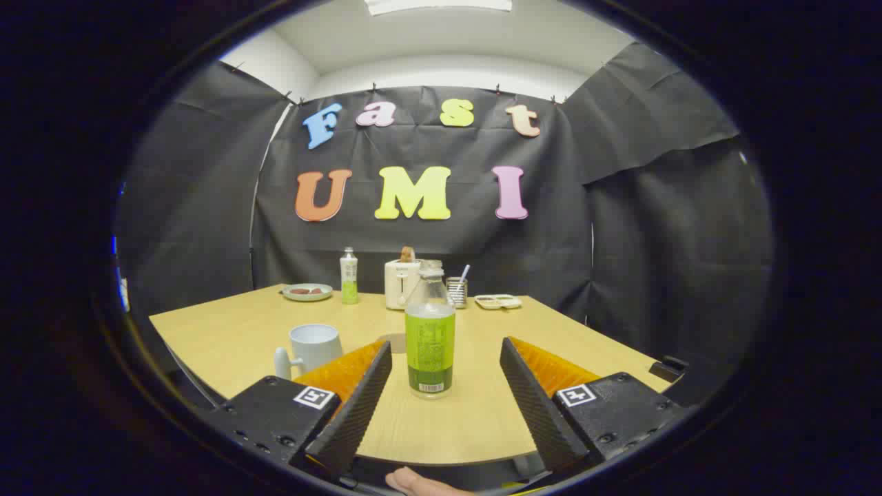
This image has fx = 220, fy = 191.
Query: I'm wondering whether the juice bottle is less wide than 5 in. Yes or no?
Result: yes
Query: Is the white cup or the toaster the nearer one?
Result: white cup
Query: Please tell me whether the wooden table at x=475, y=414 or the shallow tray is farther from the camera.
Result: shallow tray
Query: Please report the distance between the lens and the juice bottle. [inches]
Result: 9
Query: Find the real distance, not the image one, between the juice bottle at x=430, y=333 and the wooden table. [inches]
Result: 6
